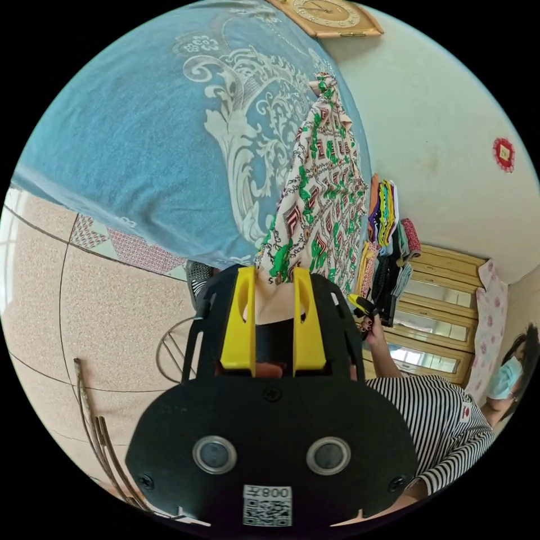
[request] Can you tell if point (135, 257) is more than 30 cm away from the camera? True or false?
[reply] true
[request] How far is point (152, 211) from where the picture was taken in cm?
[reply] 12.1 cm
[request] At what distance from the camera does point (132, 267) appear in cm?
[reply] 51.9 cm
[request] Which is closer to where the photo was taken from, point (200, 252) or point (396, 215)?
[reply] point (200, 252)
